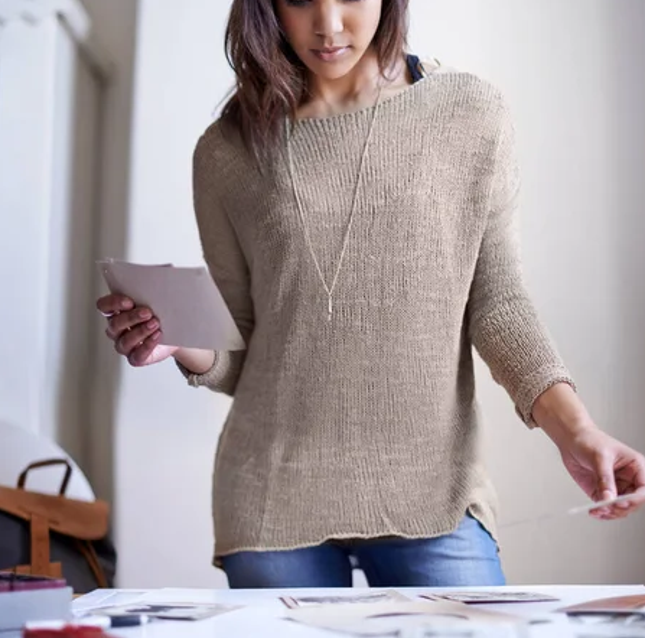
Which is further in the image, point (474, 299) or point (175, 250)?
point (175, 250)

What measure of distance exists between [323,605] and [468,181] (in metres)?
0.59

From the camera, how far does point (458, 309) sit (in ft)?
3.95

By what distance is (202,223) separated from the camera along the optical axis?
1358mm

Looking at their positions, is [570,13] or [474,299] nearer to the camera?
[474,299]

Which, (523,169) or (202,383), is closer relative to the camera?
(202,383)

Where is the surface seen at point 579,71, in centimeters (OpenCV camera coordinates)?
(50, -48, 204)

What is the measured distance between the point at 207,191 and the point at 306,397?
322mm

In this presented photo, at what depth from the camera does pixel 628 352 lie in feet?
6.45

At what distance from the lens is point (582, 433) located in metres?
1.04

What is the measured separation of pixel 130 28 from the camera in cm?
226

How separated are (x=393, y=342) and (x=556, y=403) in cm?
19

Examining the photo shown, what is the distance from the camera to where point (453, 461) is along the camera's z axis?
1.18 metres

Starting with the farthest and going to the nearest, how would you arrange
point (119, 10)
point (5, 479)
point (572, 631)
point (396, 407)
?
point (119, 10) → point (5, 479) → point (396, 407) → point (572, 631)

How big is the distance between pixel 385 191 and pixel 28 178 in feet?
3.25

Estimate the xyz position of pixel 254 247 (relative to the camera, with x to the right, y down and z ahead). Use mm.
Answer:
(-82, -86, 1268)

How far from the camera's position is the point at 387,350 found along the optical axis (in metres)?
1.17

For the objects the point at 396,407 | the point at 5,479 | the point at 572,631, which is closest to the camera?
the point at 572,631

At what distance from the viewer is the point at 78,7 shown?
6.62 feet

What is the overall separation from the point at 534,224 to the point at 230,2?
0.74 m

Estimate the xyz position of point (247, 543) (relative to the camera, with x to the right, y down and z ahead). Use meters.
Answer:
(-0.08, 0.25, 1.16)

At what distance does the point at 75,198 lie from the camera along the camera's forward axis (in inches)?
84.6

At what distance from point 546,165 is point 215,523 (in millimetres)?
1103
